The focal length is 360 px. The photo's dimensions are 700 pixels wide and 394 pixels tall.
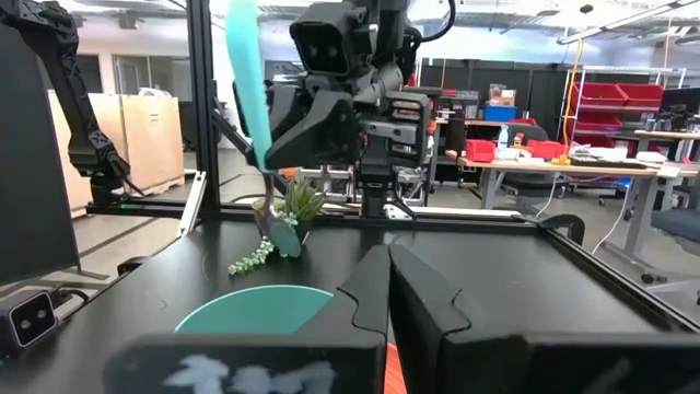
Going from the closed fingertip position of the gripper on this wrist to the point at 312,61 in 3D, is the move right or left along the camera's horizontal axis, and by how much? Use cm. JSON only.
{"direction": "left", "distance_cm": 4.4}

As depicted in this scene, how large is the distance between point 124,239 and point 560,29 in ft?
18.723

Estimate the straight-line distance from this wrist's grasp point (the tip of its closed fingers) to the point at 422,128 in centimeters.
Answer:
19.0

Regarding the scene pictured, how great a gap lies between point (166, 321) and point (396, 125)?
347 millimetres

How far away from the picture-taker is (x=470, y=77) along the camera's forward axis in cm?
454.1

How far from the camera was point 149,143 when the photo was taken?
357.3 cm

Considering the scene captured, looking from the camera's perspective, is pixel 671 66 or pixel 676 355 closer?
pixel 676 355

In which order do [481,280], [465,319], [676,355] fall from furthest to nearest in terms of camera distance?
[481,280]
[465,319]
[676,355]

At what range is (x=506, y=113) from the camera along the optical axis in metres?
4.035

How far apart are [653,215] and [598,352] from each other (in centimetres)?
296.9

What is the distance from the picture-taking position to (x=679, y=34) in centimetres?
461.2

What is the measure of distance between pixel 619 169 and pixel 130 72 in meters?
5.659

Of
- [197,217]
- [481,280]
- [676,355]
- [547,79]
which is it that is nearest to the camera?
[676,355]

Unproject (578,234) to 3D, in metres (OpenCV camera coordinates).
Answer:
(0.484, 0.078, 0.752)

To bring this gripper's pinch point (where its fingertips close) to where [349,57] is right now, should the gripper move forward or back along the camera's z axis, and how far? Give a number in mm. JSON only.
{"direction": "forward", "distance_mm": 175}

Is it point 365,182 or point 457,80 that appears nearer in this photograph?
point 365,182

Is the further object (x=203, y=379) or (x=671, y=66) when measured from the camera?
(x=671, y=66)

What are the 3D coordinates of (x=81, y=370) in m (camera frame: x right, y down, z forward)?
(-0.257, 0.163, 0.333)

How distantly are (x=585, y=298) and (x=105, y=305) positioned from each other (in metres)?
0.647

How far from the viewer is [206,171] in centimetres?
75.4

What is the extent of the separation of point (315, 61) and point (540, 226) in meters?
0.663

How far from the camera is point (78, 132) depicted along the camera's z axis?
0.714m

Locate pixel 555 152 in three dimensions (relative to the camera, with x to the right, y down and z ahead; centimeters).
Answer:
(149.9, -33.6, 259.3)

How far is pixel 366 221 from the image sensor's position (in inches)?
30.11

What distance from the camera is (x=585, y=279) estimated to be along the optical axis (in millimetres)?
564

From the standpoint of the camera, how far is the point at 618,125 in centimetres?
407.2

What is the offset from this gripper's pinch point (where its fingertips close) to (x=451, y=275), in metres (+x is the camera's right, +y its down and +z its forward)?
(0.148, 0.104, 0.455)
